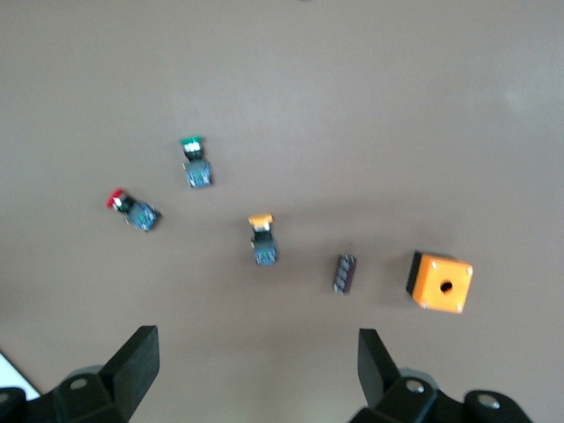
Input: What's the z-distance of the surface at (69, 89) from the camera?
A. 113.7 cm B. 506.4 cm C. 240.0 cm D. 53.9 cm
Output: D
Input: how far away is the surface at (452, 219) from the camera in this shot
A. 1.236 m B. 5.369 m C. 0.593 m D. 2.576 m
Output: C
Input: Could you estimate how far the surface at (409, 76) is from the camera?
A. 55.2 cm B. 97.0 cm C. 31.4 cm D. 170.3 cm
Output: A
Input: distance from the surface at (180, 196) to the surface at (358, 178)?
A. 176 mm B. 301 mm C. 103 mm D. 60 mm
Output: B
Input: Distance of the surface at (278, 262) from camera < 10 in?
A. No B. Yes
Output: A
